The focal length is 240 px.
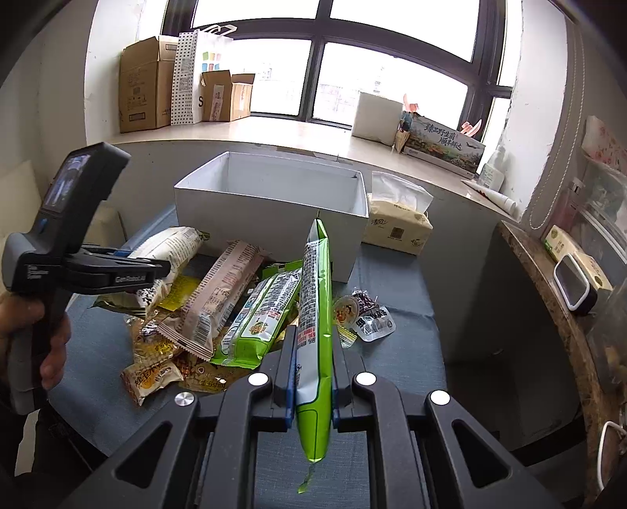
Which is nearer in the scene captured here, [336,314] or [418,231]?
[336,314]

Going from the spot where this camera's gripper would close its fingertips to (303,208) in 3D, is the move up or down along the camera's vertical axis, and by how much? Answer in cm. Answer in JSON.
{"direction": "up", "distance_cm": 11.8}

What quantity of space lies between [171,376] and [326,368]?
0.211 metres

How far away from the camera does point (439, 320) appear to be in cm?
77.4

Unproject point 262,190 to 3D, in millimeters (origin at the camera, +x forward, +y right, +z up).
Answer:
(502, -102, 178)

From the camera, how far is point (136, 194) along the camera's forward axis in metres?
0.626

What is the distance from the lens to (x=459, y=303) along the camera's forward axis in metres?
0.704

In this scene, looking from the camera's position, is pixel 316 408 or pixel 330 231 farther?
pixel 330 231

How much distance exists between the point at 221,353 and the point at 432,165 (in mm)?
819

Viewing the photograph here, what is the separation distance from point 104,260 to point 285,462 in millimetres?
238

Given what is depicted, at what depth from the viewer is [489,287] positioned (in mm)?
642

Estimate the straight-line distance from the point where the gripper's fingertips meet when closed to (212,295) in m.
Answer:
0.168

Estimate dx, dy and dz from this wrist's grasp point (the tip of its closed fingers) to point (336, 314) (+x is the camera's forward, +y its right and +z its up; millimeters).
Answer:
(167, 33, -17)

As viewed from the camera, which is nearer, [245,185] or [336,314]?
[336,314]

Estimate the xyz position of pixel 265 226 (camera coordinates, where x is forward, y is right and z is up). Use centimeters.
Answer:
(33.0, -6.1, 6.2)

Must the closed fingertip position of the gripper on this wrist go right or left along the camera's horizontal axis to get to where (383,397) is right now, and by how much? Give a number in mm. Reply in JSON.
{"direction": "right", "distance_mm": 22}

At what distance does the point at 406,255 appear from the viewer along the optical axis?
47.1 centimetres

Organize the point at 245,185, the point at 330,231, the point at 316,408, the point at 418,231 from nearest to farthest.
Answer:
the point at 316,408
the point at 330,231
the point at 418,231
the point at 245,185

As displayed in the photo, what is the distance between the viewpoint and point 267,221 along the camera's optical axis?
32.3 centimetres

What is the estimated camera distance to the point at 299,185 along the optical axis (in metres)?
0.488

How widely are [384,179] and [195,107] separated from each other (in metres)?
0.755

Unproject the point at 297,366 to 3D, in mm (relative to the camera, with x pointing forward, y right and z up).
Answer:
(88, -4, -37)

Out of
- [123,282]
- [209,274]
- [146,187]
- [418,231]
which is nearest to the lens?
[123,282]

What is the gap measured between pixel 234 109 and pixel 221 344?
88.9 cm

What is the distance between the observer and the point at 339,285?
0.375 m

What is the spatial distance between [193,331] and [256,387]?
0.193 m

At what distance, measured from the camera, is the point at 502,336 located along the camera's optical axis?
2.582 feet
